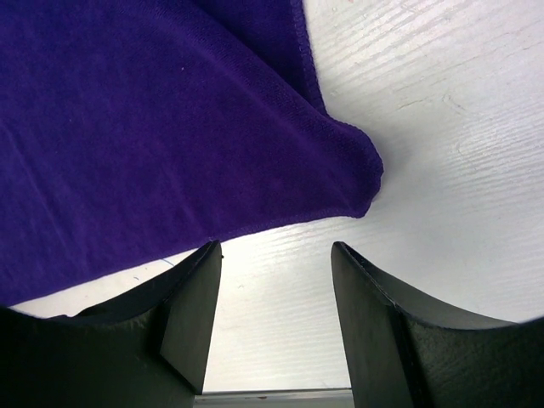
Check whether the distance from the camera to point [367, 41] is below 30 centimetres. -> yes
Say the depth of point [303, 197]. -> Depth: 20.5 centimetres.
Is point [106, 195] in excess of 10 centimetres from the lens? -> yes
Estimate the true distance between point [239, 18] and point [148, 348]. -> I'd say 17.9 centimetres.
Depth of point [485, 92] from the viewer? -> 15.4 centimetres from the camera.
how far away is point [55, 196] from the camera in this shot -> Depth: 29.6 centimetres.
